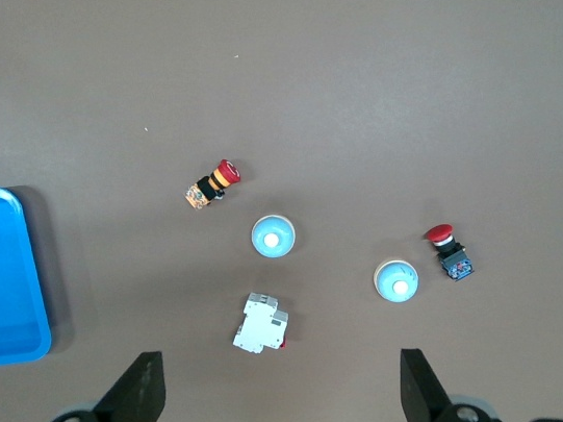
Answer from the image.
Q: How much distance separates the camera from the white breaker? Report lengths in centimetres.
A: 58.6 cm
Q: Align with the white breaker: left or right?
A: Left
